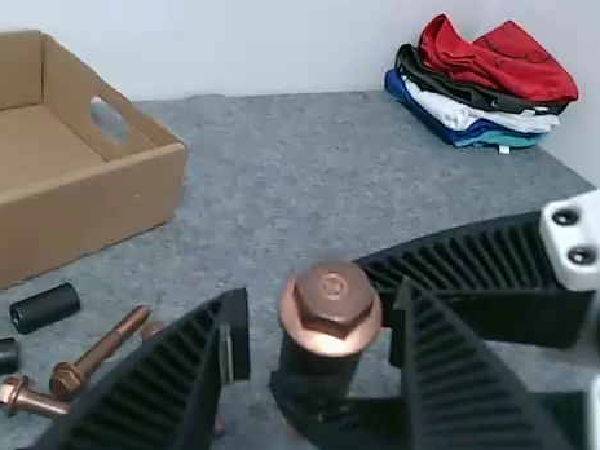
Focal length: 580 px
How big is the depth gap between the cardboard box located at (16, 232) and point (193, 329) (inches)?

8.0 in

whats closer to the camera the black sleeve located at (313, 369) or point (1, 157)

the black sleeve located at (313, 369)

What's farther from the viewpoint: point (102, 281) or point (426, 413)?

point (102, 281)

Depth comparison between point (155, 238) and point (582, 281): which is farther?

point (155, 238)

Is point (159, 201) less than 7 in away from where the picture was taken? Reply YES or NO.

NO

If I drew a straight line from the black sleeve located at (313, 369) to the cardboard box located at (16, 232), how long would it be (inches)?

9.6 in

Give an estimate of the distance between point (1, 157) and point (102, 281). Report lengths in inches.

5.4 in

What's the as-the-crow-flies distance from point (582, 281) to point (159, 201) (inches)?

12.2 in

